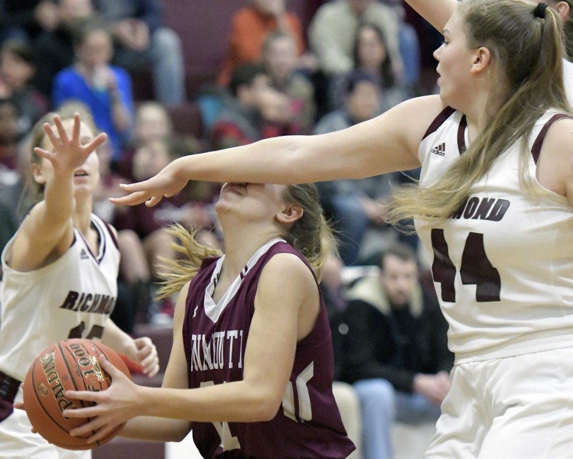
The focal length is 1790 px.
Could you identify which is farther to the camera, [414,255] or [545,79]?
[414,255]

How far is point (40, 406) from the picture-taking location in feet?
16.4

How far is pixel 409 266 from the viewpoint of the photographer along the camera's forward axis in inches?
502

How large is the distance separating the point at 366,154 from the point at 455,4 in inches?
31.0

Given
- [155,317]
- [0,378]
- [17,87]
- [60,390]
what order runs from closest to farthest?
[60,390]
[0,378]
[155,317]
[17,87]

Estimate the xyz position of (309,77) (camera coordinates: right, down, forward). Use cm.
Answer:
(23, -156, 1836)

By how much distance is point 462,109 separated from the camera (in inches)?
213

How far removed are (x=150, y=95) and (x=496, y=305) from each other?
13.8m

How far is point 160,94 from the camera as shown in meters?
18.1

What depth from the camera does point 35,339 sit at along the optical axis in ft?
22.7

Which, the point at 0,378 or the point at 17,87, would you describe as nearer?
the point at 0,378

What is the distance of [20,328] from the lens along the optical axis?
23.0 ft

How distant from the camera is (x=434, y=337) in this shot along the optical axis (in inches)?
505

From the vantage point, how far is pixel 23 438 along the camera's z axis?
267 inches

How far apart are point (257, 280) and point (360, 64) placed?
1277cm

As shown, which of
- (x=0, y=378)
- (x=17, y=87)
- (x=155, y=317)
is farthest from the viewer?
(x=17, y=87)

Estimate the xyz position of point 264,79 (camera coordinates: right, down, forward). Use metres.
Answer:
(-0.21, -1.42, 17.05)

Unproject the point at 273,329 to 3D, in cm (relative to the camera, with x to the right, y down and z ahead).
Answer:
(-4, 29, 518)

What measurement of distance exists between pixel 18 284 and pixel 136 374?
459 centimetres

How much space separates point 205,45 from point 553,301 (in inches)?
636

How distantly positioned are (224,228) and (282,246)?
34 cm

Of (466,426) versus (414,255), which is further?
(414,255)

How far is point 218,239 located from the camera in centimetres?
1391
